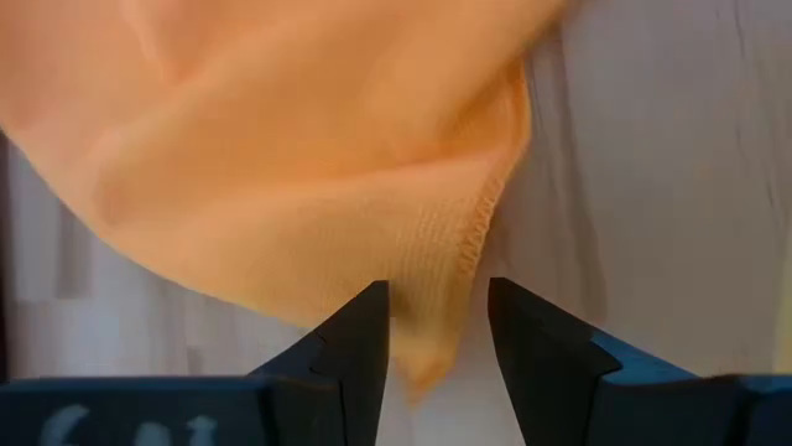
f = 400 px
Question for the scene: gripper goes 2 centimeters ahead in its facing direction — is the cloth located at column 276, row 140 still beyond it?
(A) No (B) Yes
(B)

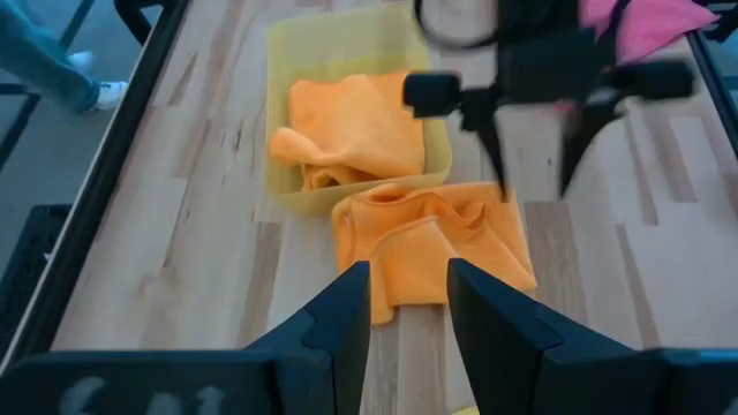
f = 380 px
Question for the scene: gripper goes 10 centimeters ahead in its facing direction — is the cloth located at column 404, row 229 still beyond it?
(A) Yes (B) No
(A)

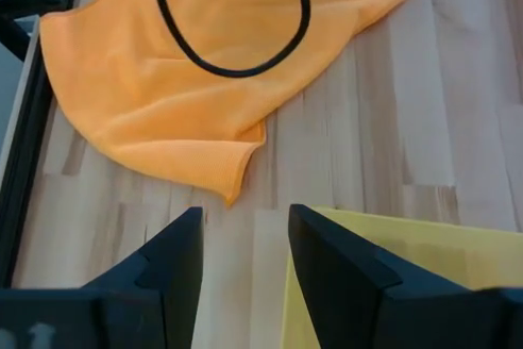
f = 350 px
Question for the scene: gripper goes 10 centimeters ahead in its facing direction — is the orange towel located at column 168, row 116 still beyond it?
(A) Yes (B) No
(A)

